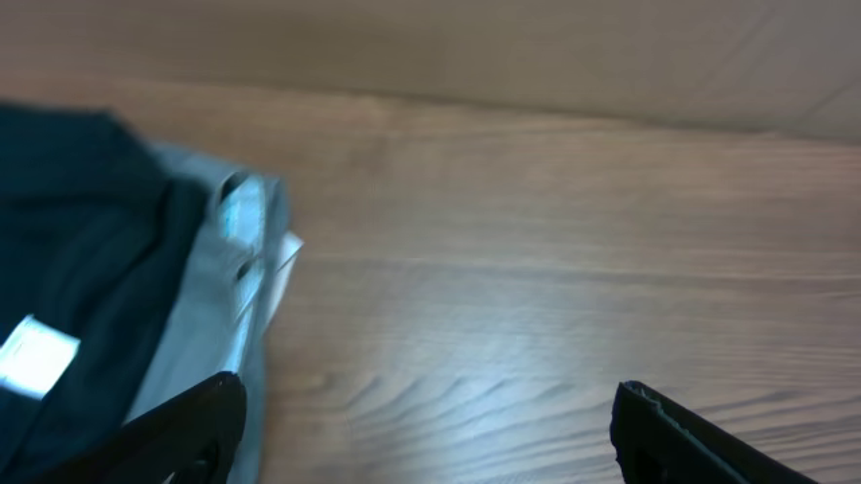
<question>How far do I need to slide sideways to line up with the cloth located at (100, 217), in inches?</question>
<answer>6.4 in to the left</answer>
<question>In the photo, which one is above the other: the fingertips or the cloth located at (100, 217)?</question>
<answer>The cloth located at (100, 217)</answer>
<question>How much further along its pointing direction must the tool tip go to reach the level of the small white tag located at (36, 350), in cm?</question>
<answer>9.8 cm</answer>
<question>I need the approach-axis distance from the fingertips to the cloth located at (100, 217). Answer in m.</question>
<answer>0.124 m</answer>
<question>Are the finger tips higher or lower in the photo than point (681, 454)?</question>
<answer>Higher</answer>
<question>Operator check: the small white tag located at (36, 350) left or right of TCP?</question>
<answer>Left</answer>
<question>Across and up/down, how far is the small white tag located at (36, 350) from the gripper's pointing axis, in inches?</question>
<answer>7.7 in to the left, then 2.7 in down</answer>
